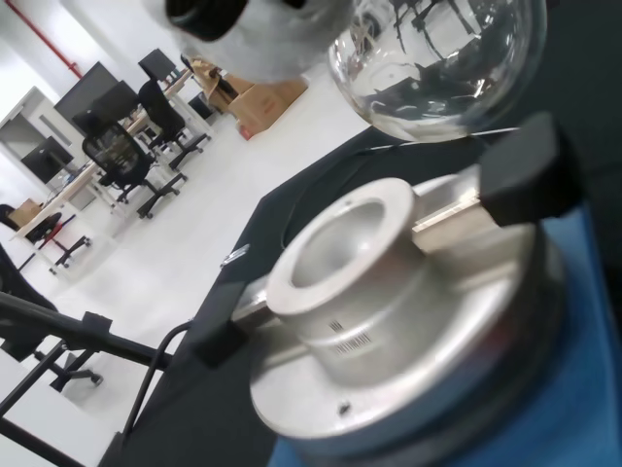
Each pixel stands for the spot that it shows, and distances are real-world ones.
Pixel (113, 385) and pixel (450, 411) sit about 277.8 cm from each other.
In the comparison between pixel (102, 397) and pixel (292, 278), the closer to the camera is pixel (292, 278).
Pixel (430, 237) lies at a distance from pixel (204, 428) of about 31.0 cm.
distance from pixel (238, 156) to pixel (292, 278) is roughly 432.2 cm
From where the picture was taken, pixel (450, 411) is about 19.6 cm away.
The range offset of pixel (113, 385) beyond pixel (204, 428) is 226.6 cm.
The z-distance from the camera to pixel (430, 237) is 21.9 cm.
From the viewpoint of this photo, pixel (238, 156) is 449.4 cm away.
